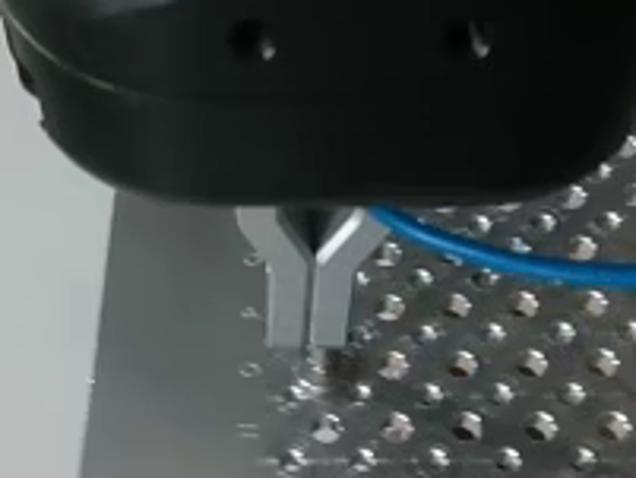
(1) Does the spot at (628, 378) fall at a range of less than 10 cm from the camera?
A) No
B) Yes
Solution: A)
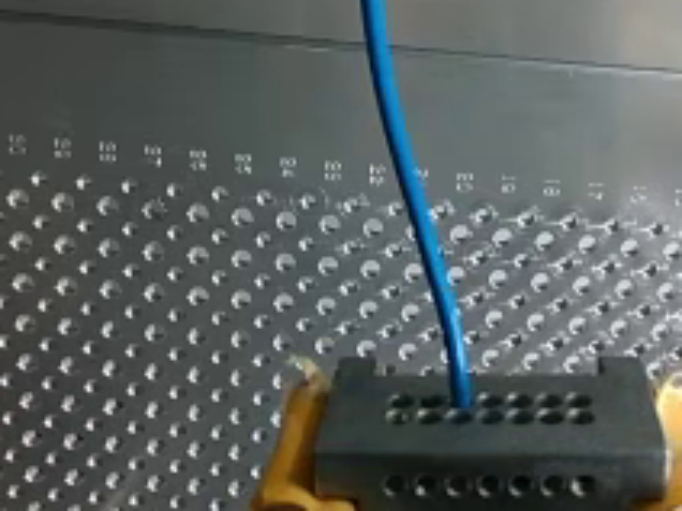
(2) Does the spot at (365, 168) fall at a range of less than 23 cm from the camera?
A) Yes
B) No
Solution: B)
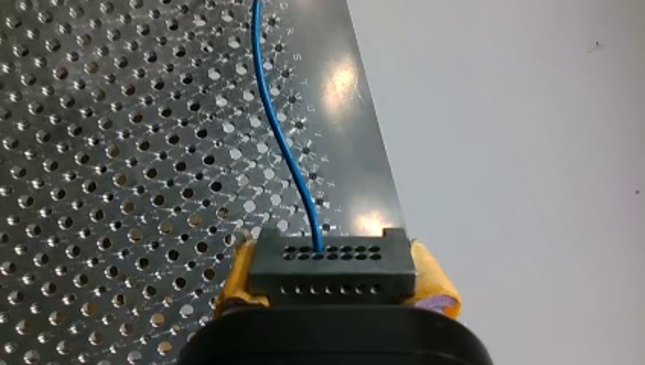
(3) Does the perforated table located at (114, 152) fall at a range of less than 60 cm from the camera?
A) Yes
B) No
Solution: A)
